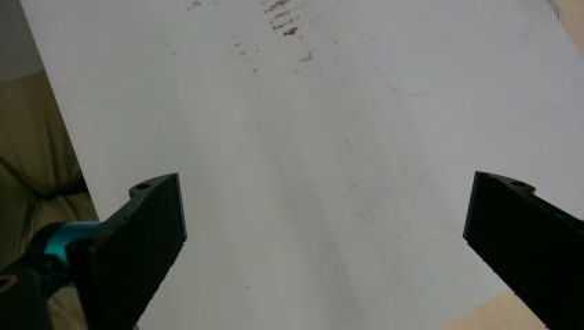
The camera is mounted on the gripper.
How far is pixel (186, 299) from me, looking through this camera? No need to be exact.

In camera coordinates, pixel (186, 299) has a depth of 26 cm.

When you look at this photo, can you tell me which of the two, pixel (54, 131) or pixel (336, 178), is positioned farther away from the camera that took it?

Of pixel (54, 131) and pixel (336, 178), the one sitting further away is pixel (54, 131).

Camera-to-pixel (185, 138) range? No need to be exact.

From where the picture was taken, pixel (185, 138) is about 29 cm away.

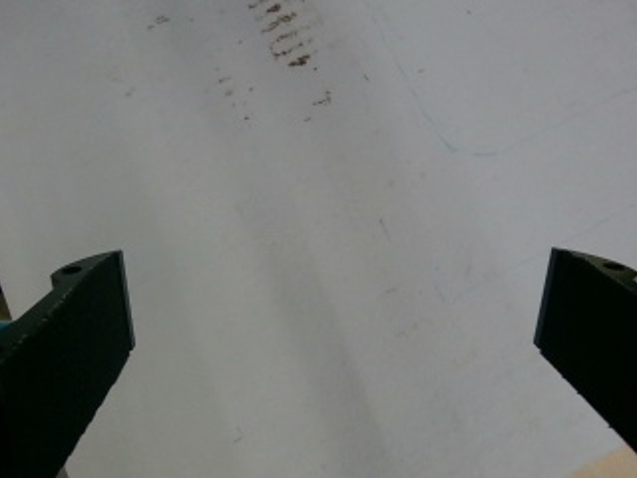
How far is pixel (550, 437) from me, looking through this camera? No need to be exact.

In camera coordinates, pixel (550, 437) has a depth of 27 cm.

When you look at this photo, can you tell me which of the two, pixel (54, 353) or pixel (60, 168), is positioned farther away from the camera that took it?

Of pixel (54, 353) and pixel (60, 168), the one sitting further away is pixel (60, 168).

Camera-to-pixel (446, 333) range? No need to be exact.

From where the picture was taken, pixel (446, 333) is about 28 cm away.

